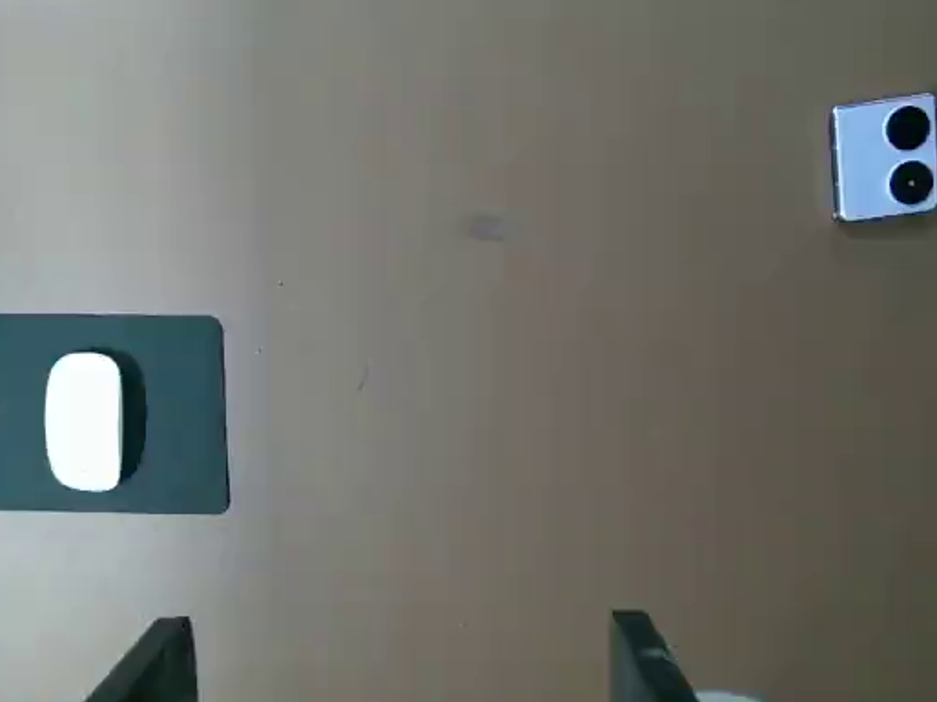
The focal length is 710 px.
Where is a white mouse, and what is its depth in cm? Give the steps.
Position in the image: (82, 403)
Edges: (83, 352), (83, 489)
Size in pixels = 489 - 352 = 137 px
True size ≈ 11.0 cm
Distance = focal length · true size / size in pixels = 710 · 11.0 / 137 = 57.0 cm
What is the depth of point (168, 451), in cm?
57.5
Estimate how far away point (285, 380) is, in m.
0.567
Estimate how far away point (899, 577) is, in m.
0.580
